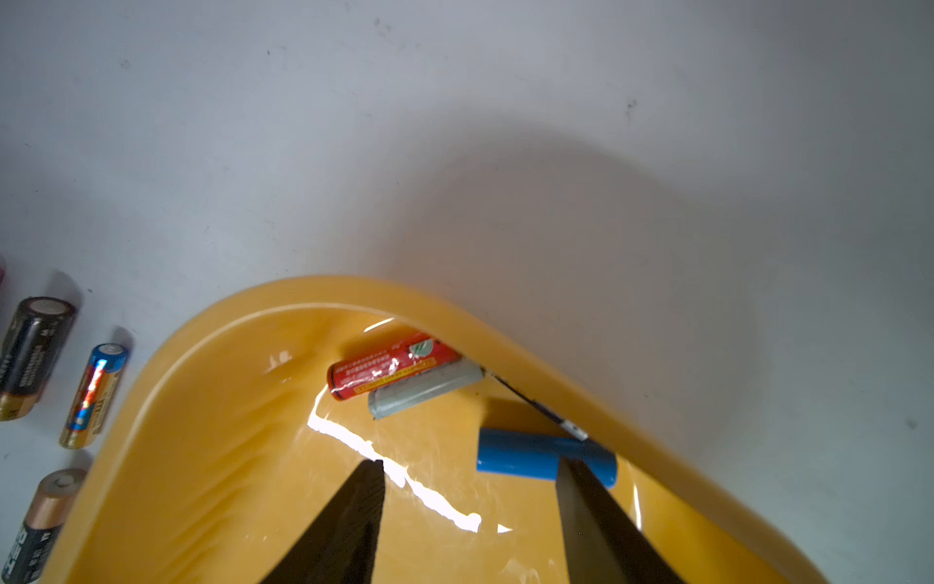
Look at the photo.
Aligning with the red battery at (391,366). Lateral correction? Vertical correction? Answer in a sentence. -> I'd say 2.7 cm to the left and 1.3 cm up.
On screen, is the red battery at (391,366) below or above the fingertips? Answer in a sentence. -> The red battery at (391,366) appears above the fingertips in the photo.
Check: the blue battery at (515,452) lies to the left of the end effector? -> no
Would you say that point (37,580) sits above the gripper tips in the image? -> No.
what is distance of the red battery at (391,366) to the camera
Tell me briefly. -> About 11.6 cm from the camera.
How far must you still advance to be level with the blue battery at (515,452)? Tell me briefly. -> The blue battery at (515,452): 1.8 cm.
